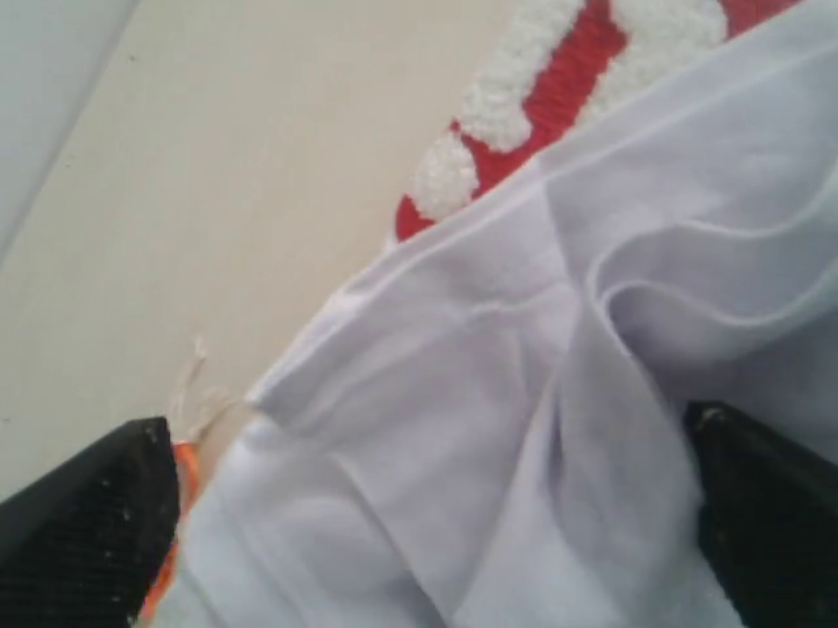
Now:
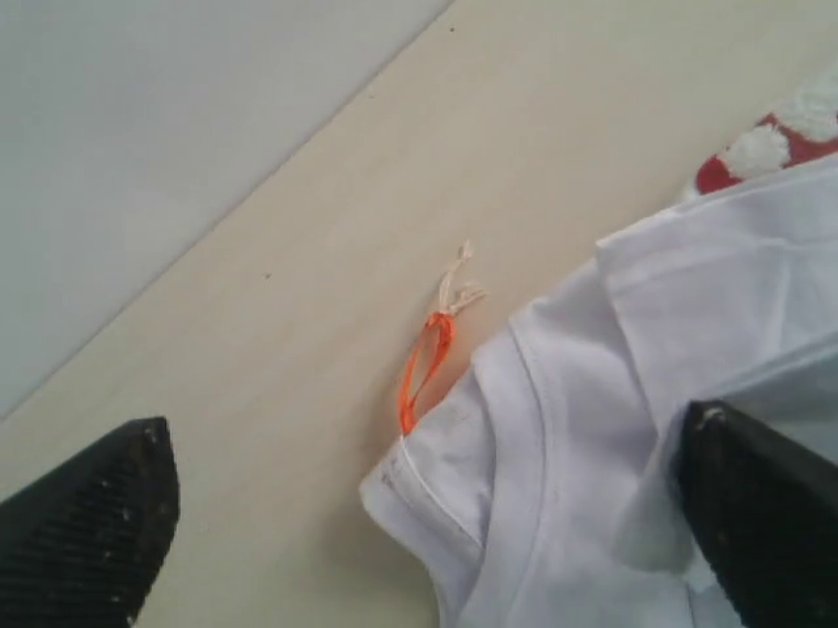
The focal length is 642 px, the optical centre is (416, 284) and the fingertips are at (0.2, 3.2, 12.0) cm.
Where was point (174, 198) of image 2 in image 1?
out of view
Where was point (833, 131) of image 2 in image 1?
[520, 131]
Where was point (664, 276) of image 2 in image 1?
[363, 387]
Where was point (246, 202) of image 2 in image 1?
out of view
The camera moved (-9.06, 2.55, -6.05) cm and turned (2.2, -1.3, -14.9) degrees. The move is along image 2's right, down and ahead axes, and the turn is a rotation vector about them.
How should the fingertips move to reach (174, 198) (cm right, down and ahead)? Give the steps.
Same point in image 1: out of view, so can't triangulate
Depth ≈ 30.4 cm
Right of the camera ≈ -11.3 cm
Down from the camera ≈ -4.1 cm
From the fingertips = (right, down, depth) - fingertips = (-11.3, -4.1, 30.4) - (0.2, 3.2, 12.0) = (-11.5, -7.3, 18.4) cm
Between the fingers? no
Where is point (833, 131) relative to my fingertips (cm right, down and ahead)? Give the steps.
Same point in image 1: (520, 131)
Lens distortion: small
With the camera's turn undone = (520, 131) rotated by (-2.2, 1.3, 14.9) degrees = (567, 189)
Parallax in x = 567 - 833 = -266 px
Pixels from centre = 567 - 416 = 151 px
Depth = (focal length · move right - pixels from centre · move ahead) / parallax = (642 · (-9.06) - 151 · (-6.05)) / (-266) = (-5816.52 - (-913.55)) / (-266) = -4902.97 / (-266) = 18.4 cm
Right of the camera = (x - centre x) · depth / focal length = (833 - 416) · 18.4 / 642 = 12.0 cm
Down from the camera = (y - centre y) · depth / focal length = (131 - 284) · 18.4 / 642 = -4.4 cm
From the fingertips = (right, down, depth) - fingertips = (12.0, -4.4, 18.4) - (0.2, 3.2, 12.0) = (11.8, -7.6, 6.4) cm
Between the fingers? no
